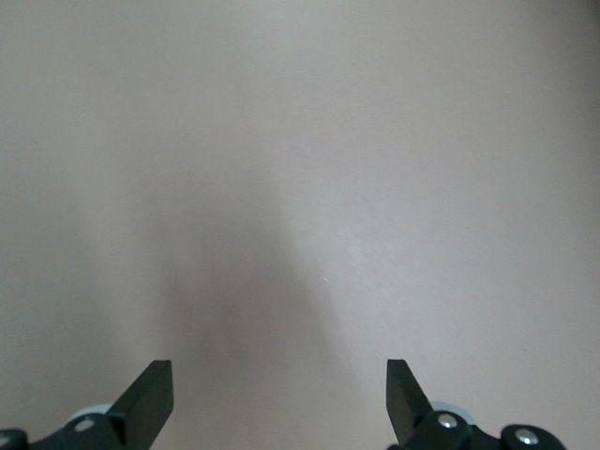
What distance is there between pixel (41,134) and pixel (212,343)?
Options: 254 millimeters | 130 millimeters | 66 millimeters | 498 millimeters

254 millimeters

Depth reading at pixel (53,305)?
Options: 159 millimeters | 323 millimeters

323 millimeters

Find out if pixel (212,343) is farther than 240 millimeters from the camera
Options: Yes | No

Yes

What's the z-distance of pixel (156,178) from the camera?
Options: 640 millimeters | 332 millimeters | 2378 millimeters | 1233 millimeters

332 millimeters

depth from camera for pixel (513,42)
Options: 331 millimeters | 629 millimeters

331 millimeters

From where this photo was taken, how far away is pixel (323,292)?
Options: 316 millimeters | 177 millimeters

316 millimeters

